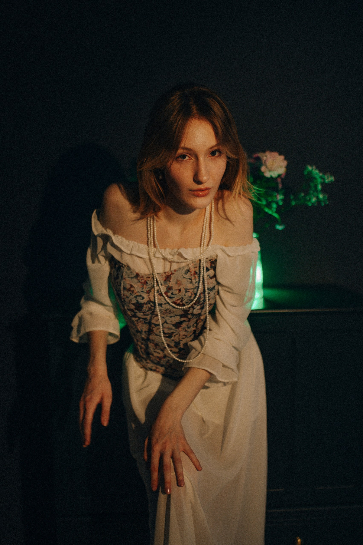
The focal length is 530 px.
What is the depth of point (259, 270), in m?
1.518
